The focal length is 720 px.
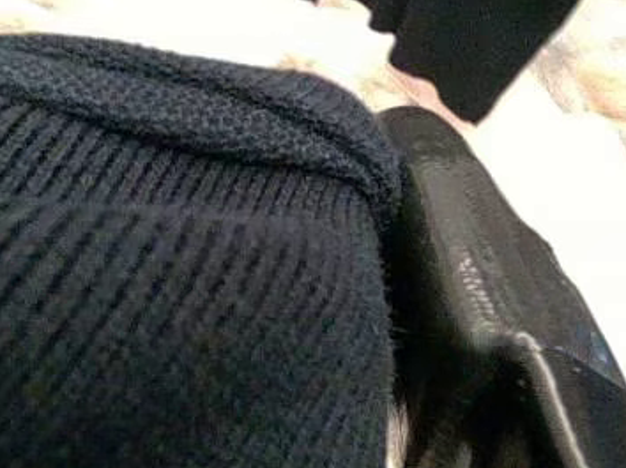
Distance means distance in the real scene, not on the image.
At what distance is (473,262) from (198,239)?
25mm

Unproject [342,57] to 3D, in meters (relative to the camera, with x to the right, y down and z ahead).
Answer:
(0.048, -0.300, 1.191)

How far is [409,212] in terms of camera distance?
0.230 ft

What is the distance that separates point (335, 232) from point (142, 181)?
0.70 inches

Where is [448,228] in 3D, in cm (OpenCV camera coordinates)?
(1.2, -0.1, 6.8)

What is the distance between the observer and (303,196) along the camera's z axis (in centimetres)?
6.4

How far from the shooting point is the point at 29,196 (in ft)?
0.190

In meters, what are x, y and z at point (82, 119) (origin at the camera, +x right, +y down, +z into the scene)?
(-0.021, -0.010, 0.061)

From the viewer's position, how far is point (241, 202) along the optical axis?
62mm

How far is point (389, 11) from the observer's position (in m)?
0.974

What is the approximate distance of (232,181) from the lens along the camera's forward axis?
0.206 feet

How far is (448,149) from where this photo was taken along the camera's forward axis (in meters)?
0.079

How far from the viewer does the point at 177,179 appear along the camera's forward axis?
0.202ft

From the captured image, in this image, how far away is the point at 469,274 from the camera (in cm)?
6.5

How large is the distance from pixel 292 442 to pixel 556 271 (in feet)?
0.097
